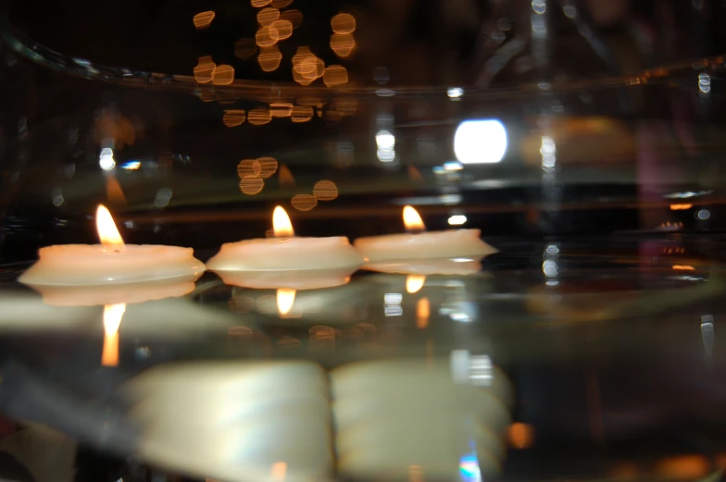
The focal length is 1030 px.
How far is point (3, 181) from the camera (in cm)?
34.4
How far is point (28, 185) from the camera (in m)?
0.342
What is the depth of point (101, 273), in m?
0.246
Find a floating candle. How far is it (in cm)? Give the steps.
Pixel: (110, 261)
Edges: (21, 276), (197, 259)
Size in the image = sqrt((197 - 21)^2 + (276 - 259)^2) = 177 px
Physical size: about 4.3 cm
Depth = focal length * physical size / size in the image = 1030 * 4.3 / 177 = 25.0 cm
